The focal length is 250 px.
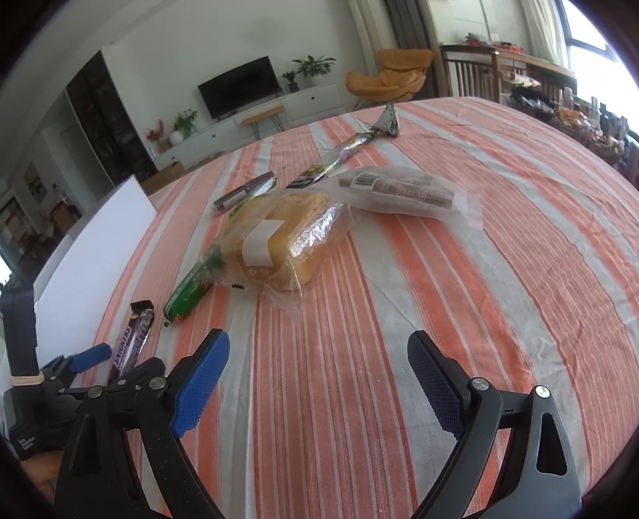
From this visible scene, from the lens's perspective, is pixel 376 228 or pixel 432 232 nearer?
pixel 432 232

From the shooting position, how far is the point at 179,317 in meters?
0.185

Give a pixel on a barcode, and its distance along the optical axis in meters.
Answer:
[365, 180], 0.182 meters

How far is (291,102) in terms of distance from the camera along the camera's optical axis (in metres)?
2.234

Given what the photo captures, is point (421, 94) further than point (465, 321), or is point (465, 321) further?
point (421, 94)

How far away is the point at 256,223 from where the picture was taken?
0.557ft

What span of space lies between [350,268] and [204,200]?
300mm

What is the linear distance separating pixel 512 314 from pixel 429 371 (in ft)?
0.274

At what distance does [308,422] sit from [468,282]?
0.132m

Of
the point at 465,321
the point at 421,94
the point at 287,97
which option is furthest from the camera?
the point at 287,97

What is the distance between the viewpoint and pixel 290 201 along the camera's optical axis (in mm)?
181

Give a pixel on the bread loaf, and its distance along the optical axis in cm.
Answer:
[280,240], 15.4 cm

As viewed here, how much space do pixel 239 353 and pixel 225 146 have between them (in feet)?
9.414

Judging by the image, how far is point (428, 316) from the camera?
0.448 ft

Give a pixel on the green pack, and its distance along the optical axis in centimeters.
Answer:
[192, 292], 19.3 centimeters

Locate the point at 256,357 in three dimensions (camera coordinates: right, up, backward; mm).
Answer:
(-39, -62, -151)

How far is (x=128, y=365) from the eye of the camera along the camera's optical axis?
162 millimetres

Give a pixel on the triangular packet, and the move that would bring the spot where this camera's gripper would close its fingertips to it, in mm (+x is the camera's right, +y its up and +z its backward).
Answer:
[387,122], offset (110, 255, -195)

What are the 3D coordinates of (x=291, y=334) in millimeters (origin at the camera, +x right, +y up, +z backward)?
(-16, -46, -157)

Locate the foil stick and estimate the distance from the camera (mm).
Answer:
(244, 192), 311 mm

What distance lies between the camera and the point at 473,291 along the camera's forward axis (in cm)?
13.6

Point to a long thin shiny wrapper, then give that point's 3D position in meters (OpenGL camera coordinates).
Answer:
(340, 158), at (0.030, 0.135, -0.294)

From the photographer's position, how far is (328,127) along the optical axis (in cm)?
45.8
